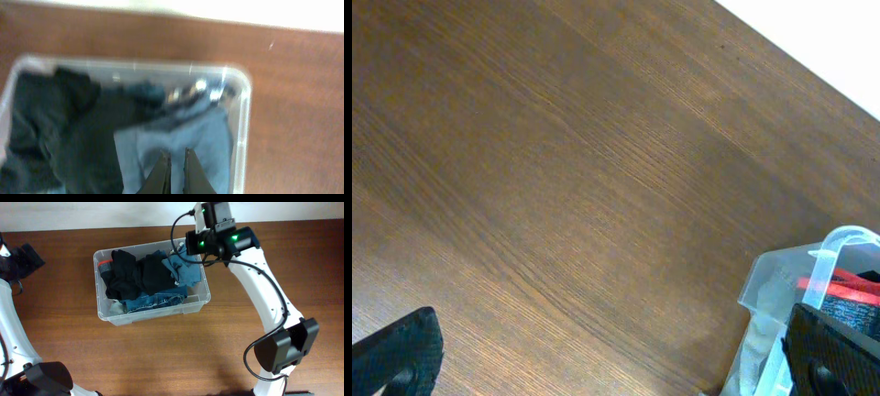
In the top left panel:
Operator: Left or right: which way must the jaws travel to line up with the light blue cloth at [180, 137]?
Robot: right
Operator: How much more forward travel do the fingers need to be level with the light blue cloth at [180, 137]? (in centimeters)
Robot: 10.2
